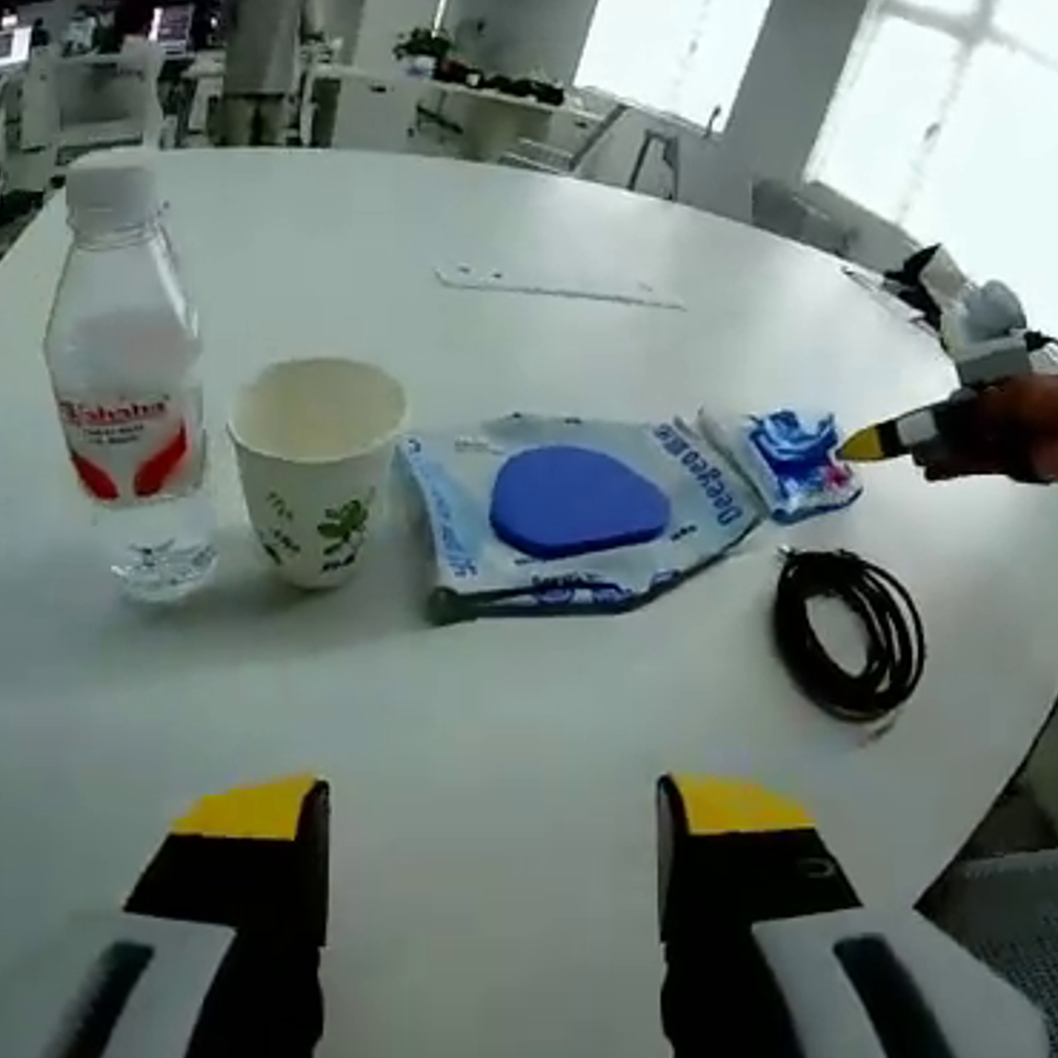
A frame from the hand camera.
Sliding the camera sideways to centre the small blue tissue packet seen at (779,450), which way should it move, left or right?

right

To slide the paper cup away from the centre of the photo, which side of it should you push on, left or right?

right

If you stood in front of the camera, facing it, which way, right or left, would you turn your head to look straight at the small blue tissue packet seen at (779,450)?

left

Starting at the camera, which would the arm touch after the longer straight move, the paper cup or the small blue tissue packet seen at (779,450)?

the small blue tissue packet

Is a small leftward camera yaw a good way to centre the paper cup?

yes

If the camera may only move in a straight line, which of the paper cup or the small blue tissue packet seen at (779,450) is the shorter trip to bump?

the paper cup

